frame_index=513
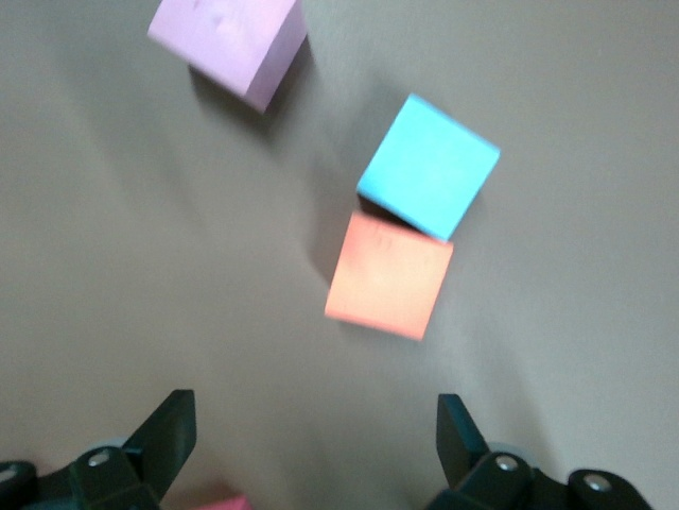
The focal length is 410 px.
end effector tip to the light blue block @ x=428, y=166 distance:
14.6 centimetres
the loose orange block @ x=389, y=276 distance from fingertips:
10.3 centimetres
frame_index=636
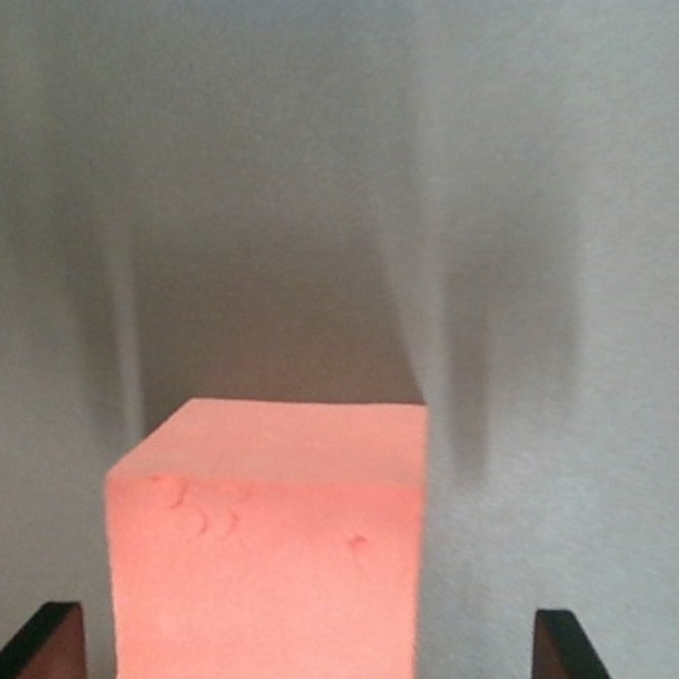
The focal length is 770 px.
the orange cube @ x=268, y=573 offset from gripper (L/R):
left by 0.7 centimetres
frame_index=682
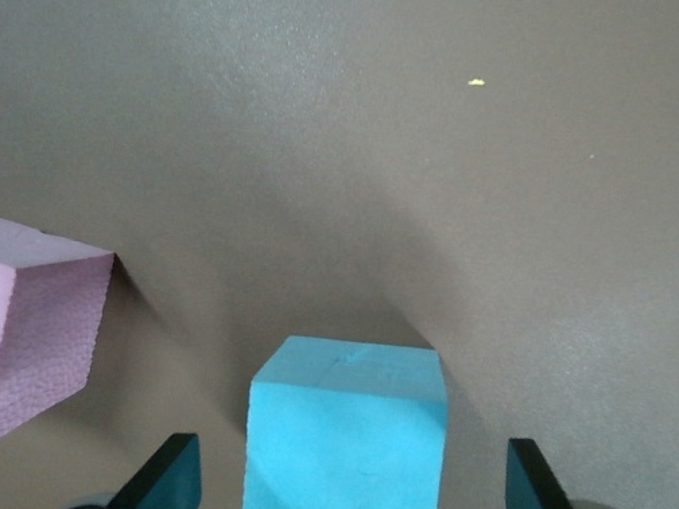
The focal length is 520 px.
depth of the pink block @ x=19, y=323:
16.6 centimetres
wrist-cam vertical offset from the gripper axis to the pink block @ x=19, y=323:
up by 4.4 centimetres
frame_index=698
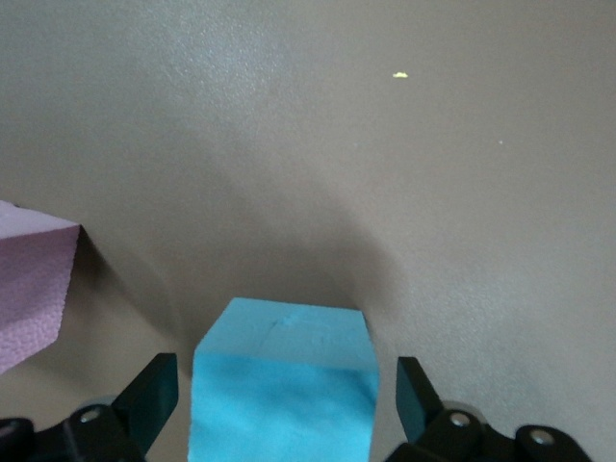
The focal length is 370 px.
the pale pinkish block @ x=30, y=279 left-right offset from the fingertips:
left by 10.4 centimetres
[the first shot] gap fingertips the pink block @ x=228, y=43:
19.6 centimetres
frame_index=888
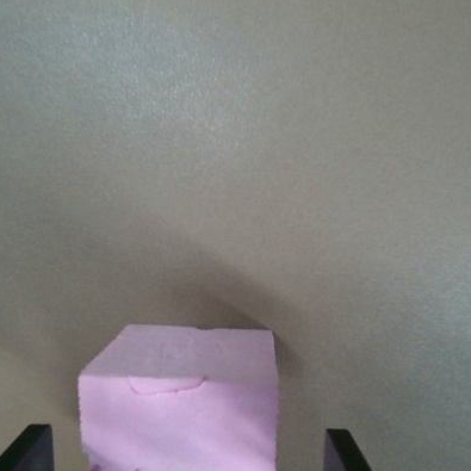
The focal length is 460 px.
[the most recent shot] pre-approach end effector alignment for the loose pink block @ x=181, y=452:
left by 0.1 centimetres, up by 1.0 centimetres
